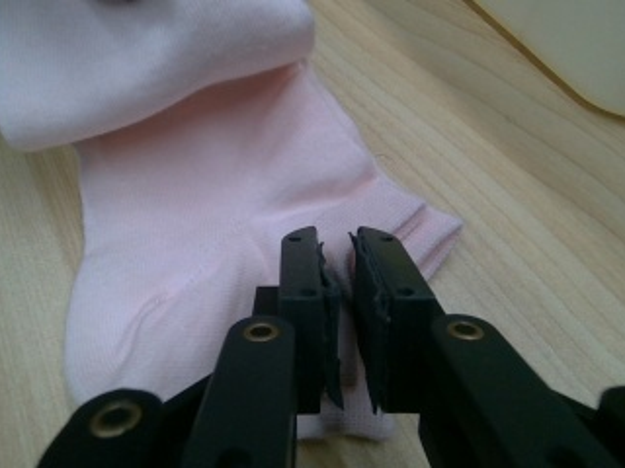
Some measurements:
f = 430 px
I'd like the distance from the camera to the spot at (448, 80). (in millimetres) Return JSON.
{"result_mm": 162}
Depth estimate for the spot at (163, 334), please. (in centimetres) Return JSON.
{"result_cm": 8.9}
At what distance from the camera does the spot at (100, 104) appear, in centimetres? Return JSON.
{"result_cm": 9.9}
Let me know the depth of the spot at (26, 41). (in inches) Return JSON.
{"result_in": 3.8}
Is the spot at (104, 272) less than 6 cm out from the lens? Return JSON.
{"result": false}
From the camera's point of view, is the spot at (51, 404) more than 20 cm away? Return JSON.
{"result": false}
